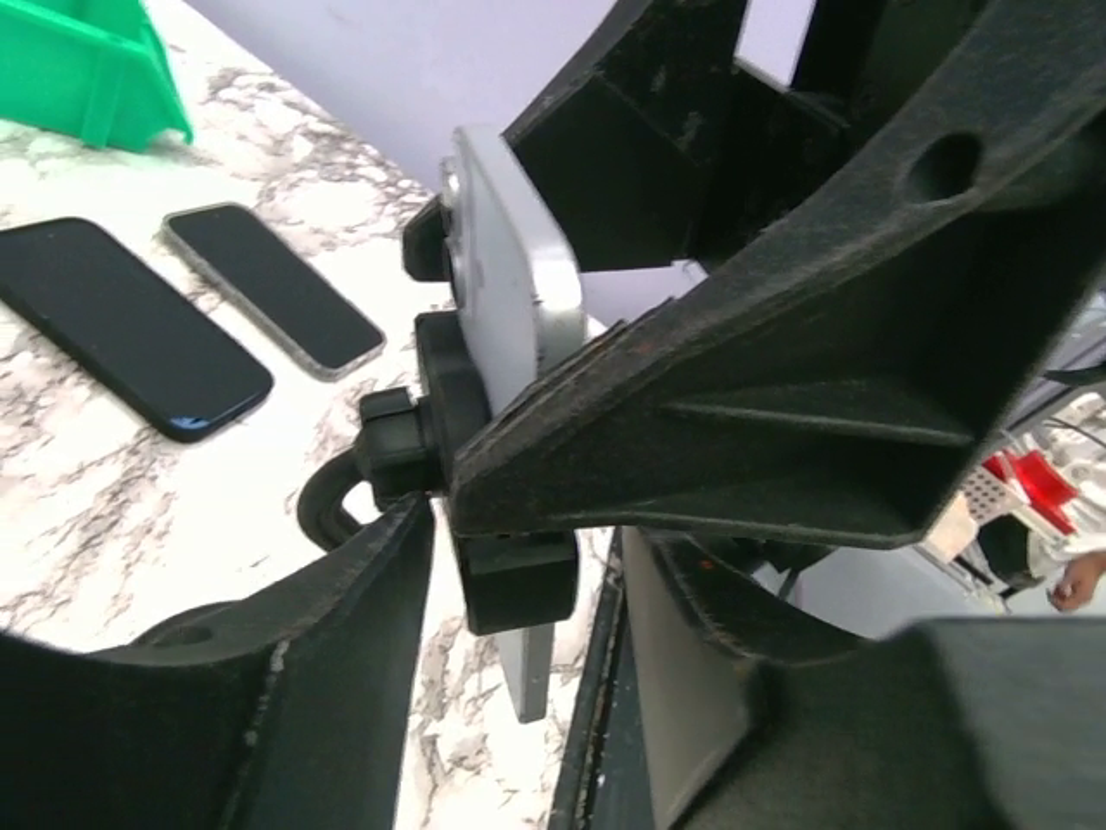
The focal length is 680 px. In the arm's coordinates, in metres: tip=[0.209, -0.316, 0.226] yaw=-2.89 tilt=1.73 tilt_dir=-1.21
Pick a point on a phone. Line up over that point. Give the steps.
Phone: pixel (71, 280)
Where the gripper would land: (243, 827)
Error right in the picture ≈ -0.182 m
Error up in the picture ≈ 0.222 m
Picture right, in the arm's axes = (cos(yaw), sin(yaw)) = (cos(-2.89), sin(-2.89)) = (-0.969, -0.249)
Picture up, in the arm's axes = (-sin(yaw), cos(yaw)) = (0.249, -0.969)
Move = error right × picture right + error up × picture up = -0.182 × (-0.969, -0.249) + 0.222 × (0.249, -0.969) = (0.232, -0.170) m
Goal = tip + move = (0.209, -0.316) + (0.232, -0.170) = (0.441, -0.486) m
Length of the move = √(0.232² + (-0.170)²) = 0.288 m
Lined up before the move (within 0.02 m)? 0.288 ≥ 0.02, so no
